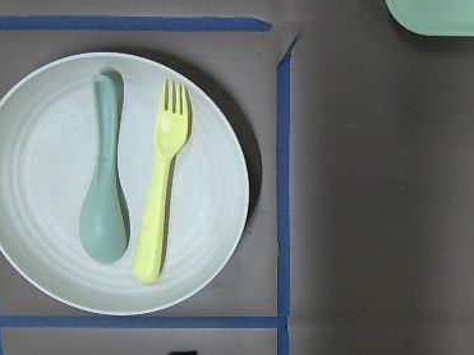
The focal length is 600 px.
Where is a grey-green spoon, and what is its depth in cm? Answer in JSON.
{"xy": [104, 229], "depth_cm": 46.2}
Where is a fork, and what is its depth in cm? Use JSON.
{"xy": [171, 129], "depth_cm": 44.2}
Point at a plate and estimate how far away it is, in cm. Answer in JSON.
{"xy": [38, 142], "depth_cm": 45.4}
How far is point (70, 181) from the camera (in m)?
0.464
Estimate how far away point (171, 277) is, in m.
0.481
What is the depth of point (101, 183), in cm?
45.5
